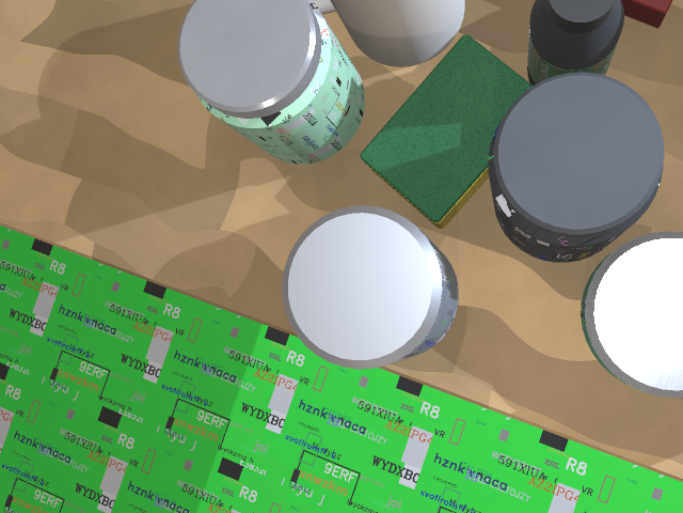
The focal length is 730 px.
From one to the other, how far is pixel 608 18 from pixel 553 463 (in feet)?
3.073

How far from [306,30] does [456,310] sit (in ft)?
0.569

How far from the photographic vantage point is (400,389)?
1204 millimetres

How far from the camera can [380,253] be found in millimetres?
327

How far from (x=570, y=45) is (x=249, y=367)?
39.53 inches

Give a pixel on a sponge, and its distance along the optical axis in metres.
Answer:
[446,131], 0.402 metres

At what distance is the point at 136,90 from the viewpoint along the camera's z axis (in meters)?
0.486

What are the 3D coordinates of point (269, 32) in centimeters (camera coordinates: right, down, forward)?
(-3.4, -10.6, 34.8)

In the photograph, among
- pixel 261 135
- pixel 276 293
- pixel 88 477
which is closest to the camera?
pixel 261 135

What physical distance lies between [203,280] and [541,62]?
0.784ft

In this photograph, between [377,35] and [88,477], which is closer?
[377,35]

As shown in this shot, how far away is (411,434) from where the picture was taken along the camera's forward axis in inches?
47.01

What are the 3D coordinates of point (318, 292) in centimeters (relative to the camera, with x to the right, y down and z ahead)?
(-1.0, 1.6, 33.2)

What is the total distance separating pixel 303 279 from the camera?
13.16 inches

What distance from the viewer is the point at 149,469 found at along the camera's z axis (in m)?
1.292

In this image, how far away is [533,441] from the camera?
1.149 meters

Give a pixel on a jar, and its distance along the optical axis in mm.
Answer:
(574, 166), 305 mm

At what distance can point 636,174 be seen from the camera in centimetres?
29.9

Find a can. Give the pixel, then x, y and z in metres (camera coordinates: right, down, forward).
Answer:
(671,314), at (0.167, 0.030, 0.366)

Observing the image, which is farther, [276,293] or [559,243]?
[276,293]
